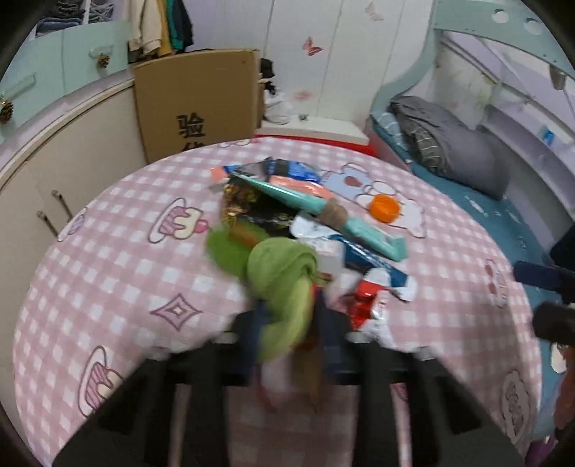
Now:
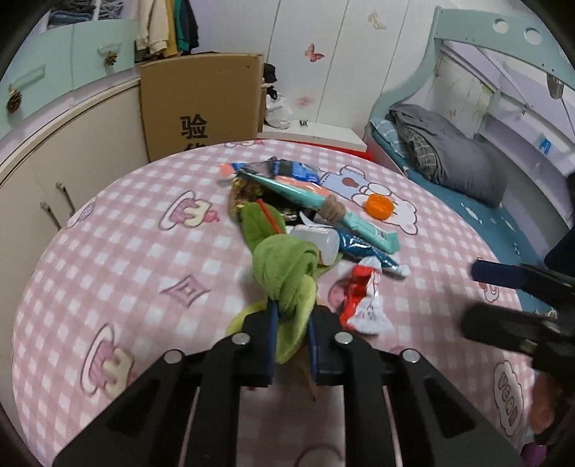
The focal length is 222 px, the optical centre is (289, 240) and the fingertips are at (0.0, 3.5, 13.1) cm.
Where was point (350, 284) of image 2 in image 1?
[354, 301]
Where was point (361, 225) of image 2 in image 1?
[365, 231]
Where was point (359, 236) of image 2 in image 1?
[363, 244]
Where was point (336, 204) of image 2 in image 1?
[338, 209]
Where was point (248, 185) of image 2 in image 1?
[241, 191]
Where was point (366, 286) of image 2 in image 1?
[371, 306]
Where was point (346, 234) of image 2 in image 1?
[349, 241]
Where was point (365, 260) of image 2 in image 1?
[371, 275]
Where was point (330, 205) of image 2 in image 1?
[331, 210]
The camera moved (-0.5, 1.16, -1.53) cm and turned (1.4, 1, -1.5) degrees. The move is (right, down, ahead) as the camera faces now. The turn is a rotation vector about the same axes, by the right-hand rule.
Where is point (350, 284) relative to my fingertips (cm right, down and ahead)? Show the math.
Match in image 1: (354, 301)
Lens distortion: too large to triangulate
Depth ≈ 14.3 cm
Right of the camera ≈ 4.1 cm
Down from the camera ≈ 2.9 cm
Offset = (right, down, depth) - fingertips = (4.1, 2.9, 14.3) - (0.0, 3.5, 13.1) = (4.1, -0.6, 1.2) cm
Between the fingers? maybe
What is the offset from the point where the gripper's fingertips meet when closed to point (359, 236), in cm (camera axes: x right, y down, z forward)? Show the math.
Match in image 1: (363, 244)
Lens distortion: small
Without the rotation = (363, 244) rotated by (-1.4, -1, 1.5) degrees = (359, 251)
Shift in y = 251 - 236 = 15 px
Pixels from centre = 251 - 240 = 11 px
Depth = (focal length × move down - pixels from centre × move ahead) / shift = (222 × 1.16 - 11 × (-1.53)) / 15 = (257.52 - (-16.83)) / 15 = 274.35 / 15 = 18.3 cm
Right of the camera ≈ 6.0 cm
Down from the camera ≈ -0.3 cm
Offset = (right, down, depth) - fingertips = (6.0, -0.3, 18.3) - (0.0, 3.5, 13.1) = (6.0, -3.8, 5.2) cm
Between the fingers? no
